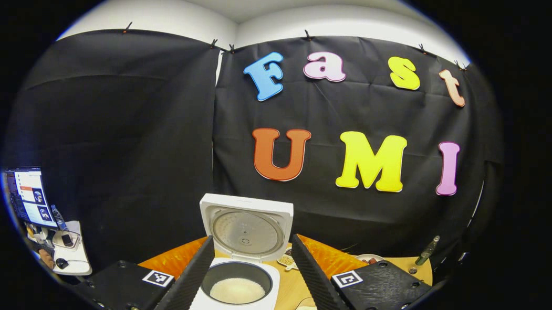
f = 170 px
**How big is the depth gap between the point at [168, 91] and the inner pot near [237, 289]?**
Roughly 35.9 centimeters

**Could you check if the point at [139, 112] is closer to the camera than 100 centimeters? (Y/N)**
Y

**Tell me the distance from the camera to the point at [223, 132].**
Roughly 92.7 centimeters

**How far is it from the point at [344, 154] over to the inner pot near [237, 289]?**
Roughly 73.6 centimeters

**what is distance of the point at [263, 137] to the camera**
Roughly 86.6 centimeters

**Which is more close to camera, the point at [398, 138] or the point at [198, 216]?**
The point at [398, 138]

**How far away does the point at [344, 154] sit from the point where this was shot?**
Roughly 73.4 centimeters

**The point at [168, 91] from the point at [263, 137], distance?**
Roughly 58.7 centimeters

